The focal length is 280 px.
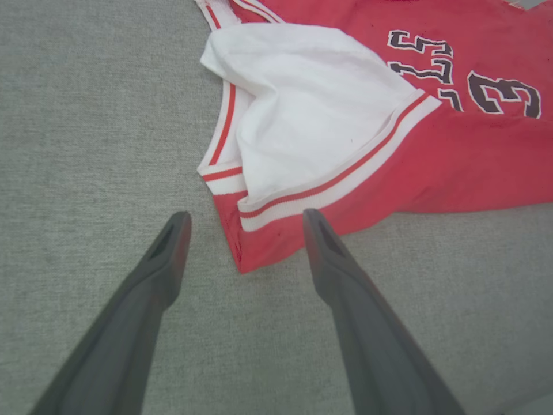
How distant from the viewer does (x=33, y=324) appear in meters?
0.12

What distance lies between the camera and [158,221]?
0.15 metres

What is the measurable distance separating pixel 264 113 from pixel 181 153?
53 mm

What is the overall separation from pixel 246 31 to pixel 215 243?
133 mm

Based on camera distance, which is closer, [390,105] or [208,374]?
[208,374]

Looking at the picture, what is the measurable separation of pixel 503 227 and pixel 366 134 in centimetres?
12.8

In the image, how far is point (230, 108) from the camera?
17.2cm

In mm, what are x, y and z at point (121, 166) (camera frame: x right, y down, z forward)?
(-84, -22, 148)

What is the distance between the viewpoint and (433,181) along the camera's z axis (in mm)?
186

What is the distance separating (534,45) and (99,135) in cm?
43.1

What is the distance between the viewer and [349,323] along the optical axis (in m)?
0.07

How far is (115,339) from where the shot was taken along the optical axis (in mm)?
60

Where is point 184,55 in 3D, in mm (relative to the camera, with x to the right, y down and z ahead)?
(-60, -101, 178)

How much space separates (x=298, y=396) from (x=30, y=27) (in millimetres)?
269

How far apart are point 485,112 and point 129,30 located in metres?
0.28

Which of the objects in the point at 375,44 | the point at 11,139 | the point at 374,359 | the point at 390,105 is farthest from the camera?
the point at 375,44

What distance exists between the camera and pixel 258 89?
168mm

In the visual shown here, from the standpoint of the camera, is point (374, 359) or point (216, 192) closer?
point (374, 359)

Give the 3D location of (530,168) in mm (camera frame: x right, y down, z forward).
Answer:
(201, -31, 226)

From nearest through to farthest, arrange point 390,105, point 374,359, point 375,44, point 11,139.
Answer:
point 374,359
point 11,139
point 390,105
point 375,44

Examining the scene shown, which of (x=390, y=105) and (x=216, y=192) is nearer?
(x=216, y=192)

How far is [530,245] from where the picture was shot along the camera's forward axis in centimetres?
21.3

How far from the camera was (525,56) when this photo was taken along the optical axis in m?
0.28
